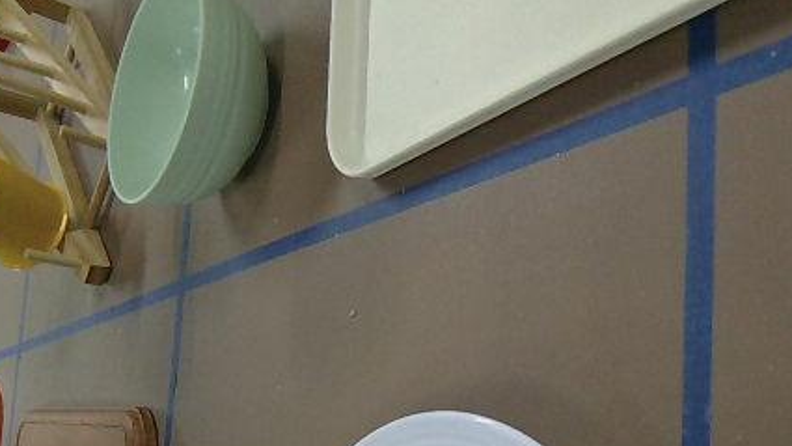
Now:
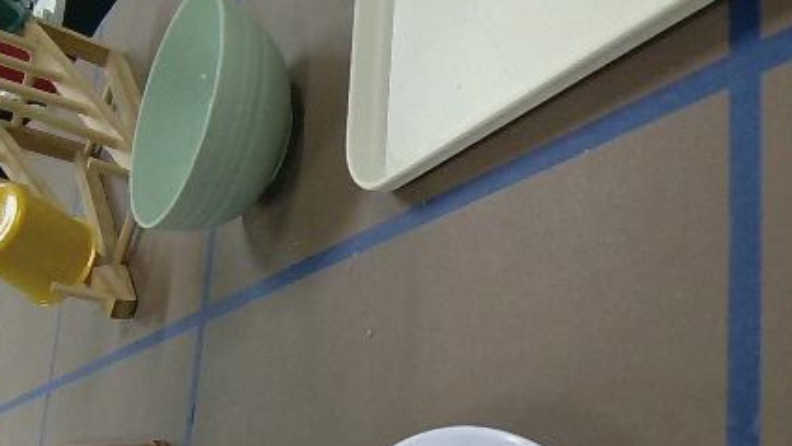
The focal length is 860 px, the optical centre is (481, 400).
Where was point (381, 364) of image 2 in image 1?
[364, 343]
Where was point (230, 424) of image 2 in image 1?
[214, 393]
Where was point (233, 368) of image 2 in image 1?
[216, 339]
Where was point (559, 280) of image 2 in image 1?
[533, 274]
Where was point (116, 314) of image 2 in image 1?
[90, 280]
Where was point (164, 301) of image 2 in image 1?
[140, 268]
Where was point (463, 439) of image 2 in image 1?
[446, 422]
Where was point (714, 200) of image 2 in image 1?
[674, 210]
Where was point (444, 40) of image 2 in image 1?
[421, 33]
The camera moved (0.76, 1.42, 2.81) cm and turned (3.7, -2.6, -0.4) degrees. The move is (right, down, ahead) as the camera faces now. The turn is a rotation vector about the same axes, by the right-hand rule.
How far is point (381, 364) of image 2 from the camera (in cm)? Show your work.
Same point in image 1: (364, 343)
Lens distortion: small
With the camera's turn undone = (364, 343) rotated by (-3.7, 2.6, 0.4) degrees = (404, 398)
Parallax in y = 398 - 364 = 34 px
Pixels from centre = 398 - 400 = -2 px
Depth = (focal length × move down - pixels from centre × move ahead) / parallax = (860 × 1.42 - (-2) × 2.81) / 34 = (1221.2 - (-5.62)) / 34 = 1226.82 / 34 = 36.1 cm
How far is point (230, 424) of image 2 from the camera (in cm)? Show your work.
Same point in image 1: (214, 393)
Lens distortion: small
With the camera's turn undone = (214, 393) rotated by (-3.7, 2.6, 0.4) degrees = (256, 447)
Parallax in x = 256 - 230 = 26 px
Pixels from centre = 256 - 481 = -225 px
Depth = (focal length × move right - pixels from centre × move ahead) / parallax = (860 × 0.76 - (-225) × 2.81) / 26 = (653.6 - (-632.25)) / 26 = 1285.85 / 26 = 49.5 cm
